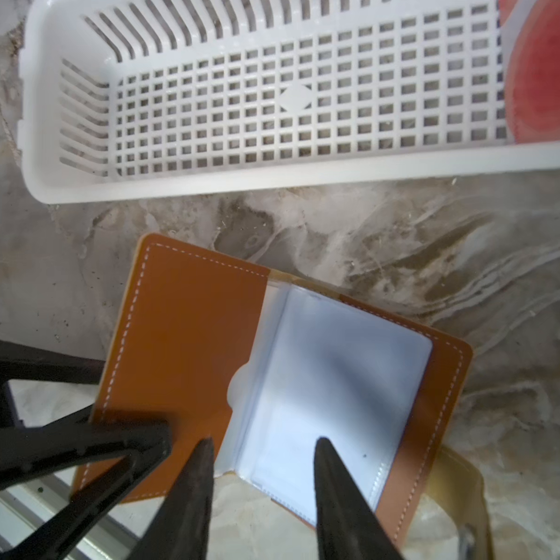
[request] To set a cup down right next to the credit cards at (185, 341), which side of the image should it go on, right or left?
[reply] Left
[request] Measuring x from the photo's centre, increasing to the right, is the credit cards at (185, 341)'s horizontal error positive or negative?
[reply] Negative
